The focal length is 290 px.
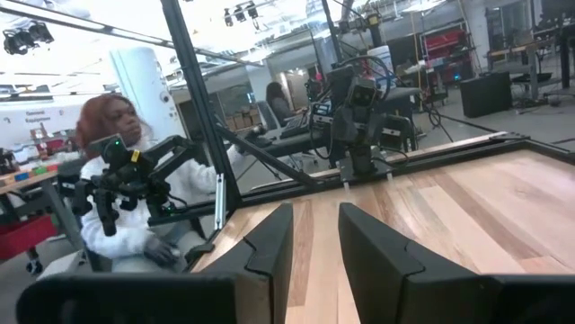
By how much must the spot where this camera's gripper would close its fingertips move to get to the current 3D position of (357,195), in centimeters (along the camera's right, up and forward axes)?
(14.8, -5.5, 56.4)

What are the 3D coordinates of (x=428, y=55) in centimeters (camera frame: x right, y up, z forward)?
(210.1, 162.8, 435.8)

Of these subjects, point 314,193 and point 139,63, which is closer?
point 314,193

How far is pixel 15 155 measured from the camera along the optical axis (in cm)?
335.2

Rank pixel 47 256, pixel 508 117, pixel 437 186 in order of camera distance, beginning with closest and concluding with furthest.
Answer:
pixel 437 186
pixel 47 256
pixel 508 117

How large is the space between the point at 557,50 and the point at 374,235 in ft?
17.228

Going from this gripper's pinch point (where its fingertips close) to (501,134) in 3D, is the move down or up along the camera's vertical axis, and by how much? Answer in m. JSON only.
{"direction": "up", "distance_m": 0.094}

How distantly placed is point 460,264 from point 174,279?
427mm

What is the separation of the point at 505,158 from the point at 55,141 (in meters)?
5.067

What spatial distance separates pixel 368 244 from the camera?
0.248 ft

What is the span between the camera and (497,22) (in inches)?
160.69

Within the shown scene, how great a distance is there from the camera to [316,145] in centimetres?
124.6

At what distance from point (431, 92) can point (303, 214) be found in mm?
4556

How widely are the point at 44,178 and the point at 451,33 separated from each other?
17.984 feet

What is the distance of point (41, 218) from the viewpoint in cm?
285.9

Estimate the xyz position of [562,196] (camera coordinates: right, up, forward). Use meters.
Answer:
(0.429, -0.051, 0.452)

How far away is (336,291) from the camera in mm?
390

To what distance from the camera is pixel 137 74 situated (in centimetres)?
393.6

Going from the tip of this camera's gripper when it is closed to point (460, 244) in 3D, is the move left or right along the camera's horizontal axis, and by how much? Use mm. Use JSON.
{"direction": "right", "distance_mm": 233}

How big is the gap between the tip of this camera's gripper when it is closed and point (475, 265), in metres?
0.357

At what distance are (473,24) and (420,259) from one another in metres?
5.336

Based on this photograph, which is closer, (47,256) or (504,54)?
(47,256)

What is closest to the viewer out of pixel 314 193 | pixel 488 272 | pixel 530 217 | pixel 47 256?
pixel 488 272

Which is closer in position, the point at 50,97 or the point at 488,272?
the point at 488,272

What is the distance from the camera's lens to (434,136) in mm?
3703

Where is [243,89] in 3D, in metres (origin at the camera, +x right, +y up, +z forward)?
(-0.786, 1.283, 5.053)

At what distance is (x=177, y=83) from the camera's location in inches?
182.28
